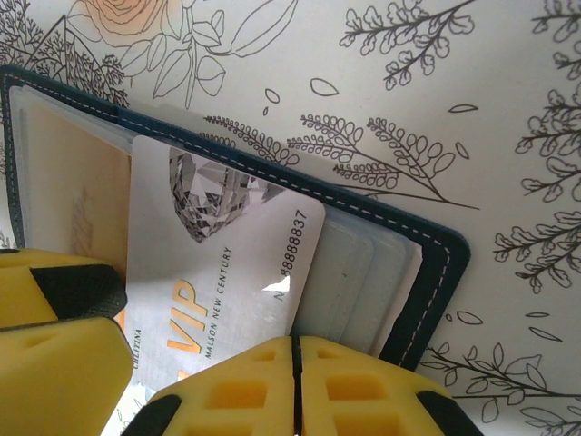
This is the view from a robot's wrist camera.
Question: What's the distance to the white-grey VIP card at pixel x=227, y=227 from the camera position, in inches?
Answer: Maybe 3.4 in.

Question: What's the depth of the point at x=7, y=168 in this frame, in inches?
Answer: The depth is 5.6 in.

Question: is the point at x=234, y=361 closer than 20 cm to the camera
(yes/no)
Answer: yes

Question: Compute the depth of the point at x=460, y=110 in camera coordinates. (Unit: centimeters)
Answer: Somewhere near 6.8 cm.

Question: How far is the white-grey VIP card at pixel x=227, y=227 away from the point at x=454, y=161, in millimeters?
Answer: roughly 53 mm

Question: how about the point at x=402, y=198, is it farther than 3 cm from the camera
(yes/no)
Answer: yes

